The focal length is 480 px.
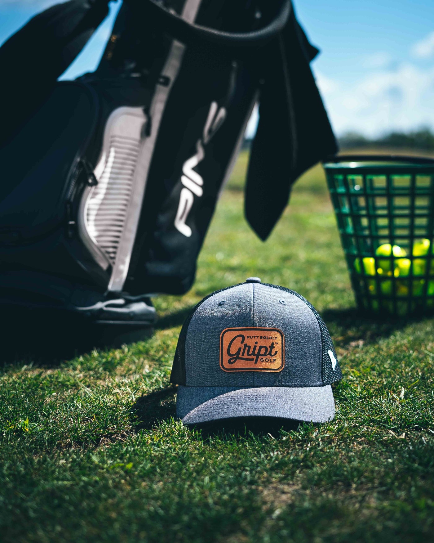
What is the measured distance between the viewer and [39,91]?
6.77 feet

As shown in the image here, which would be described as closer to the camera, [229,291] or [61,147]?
[229,291]

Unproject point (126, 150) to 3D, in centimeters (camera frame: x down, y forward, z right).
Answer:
(-52, 209, -39)

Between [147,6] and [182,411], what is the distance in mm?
1497

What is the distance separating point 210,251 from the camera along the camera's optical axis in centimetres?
428

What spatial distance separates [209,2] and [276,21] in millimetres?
454

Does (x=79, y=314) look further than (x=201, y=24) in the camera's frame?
No

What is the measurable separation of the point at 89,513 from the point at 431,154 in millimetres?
20075

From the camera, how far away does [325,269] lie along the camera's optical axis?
141 inches

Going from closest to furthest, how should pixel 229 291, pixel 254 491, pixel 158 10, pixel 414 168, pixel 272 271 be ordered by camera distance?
1. pixel 254 491
2. pixel 229 291
3. pixel 158 10
4. pixel 414 168
5. pixel 272 271

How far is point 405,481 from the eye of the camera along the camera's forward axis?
1139mm

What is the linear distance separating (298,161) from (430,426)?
5.17 feet

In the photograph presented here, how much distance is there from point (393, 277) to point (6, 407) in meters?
1.79

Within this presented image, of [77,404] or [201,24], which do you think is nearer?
[77,404]

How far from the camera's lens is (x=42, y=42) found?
2.01 meters

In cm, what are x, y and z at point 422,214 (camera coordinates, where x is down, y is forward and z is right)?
(-27, 229, 98)

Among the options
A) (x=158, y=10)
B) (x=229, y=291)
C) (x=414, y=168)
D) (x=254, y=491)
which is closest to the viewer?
(x=254, y=491)

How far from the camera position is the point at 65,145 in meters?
1.91

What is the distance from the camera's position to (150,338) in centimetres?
224

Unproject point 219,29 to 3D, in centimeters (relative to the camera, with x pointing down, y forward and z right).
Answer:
(-120, 239, 1)

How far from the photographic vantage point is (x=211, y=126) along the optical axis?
2.36 m

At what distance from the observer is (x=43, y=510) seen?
42.1 inches

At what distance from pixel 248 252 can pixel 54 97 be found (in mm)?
2456
